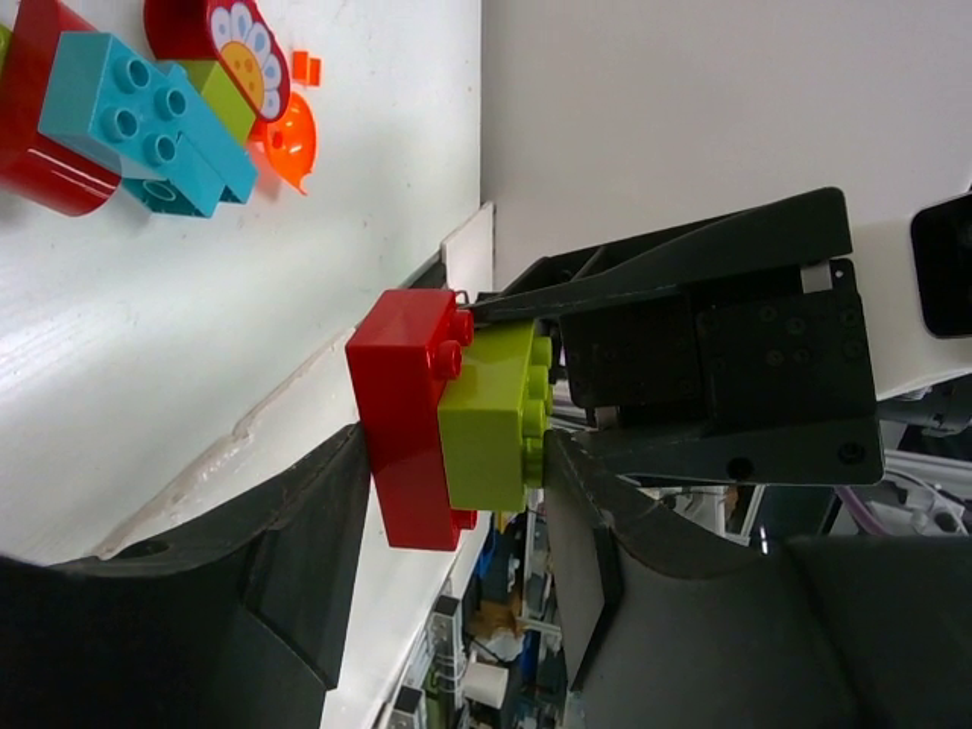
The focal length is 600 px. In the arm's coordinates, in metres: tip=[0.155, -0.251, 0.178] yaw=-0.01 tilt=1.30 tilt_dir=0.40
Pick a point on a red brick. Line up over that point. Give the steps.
Red brick: at (398, 426)
Where the gripper would land: (465, 437)
Gap right in the picture ≈ -0.009 m
Gap up in the picture ≈ 0.007 m
Picture right, in the arm's axes = (cos(yaw), sin(yaw)) = (cos(-0.01), sin(-0.01)) = (1.000, -0.010)
Picture up, in the arm's axes = (-sin(yaw), cos(yaw)) = (0.010, 1.000)
Move = gap right * picture right + gap up * picture up = -0.009 * (1.000, -0.010) + 0.007 * (0.010, 1.000) = (-0.009, 0.007) m
Target = tip + move = (0.155, -0.251) + (-0.009, 0.007) = (0.146, -0.244) m
Distance to move = sqrt((-0.009)^2 + 0.007^2) = 0.011 m
Lined up before moving (within 0.02 m)? 0.011 < 0.02, so yes
